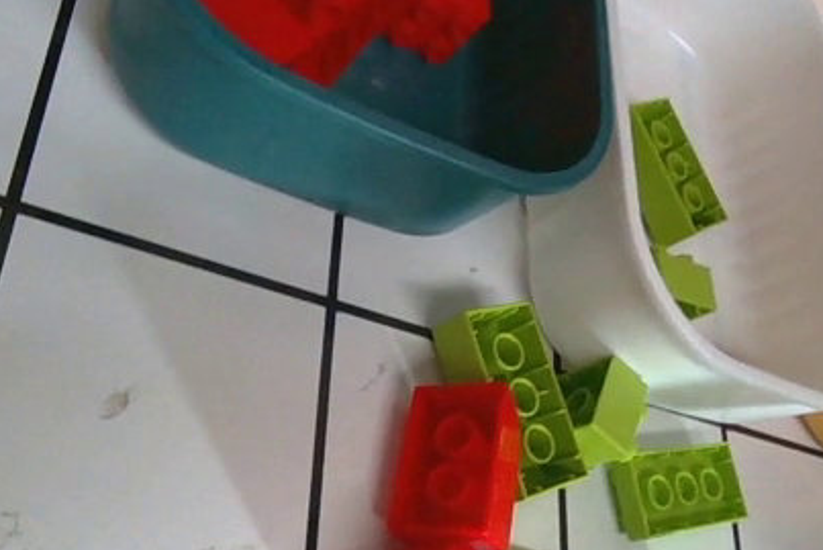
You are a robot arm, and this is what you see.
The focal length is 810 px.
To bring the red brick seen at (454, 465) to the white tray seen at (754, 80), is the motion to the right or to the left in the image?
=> right
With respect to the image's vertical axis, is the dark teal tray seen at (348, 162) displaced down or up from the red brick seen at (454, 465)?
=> up
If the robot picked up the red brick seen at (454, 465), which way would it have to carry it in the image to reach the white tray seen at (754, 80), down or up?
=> up
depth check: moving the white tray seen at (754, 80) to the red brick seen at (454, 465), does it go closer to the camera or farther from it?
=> closer
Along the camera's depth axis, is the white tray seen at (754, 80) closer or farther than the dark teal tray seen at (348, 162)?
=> farther
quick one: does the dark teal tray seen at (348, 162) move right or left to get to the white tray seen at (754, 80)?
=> right
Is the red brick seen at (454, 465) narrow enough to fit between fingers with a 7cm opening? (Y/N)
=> Y
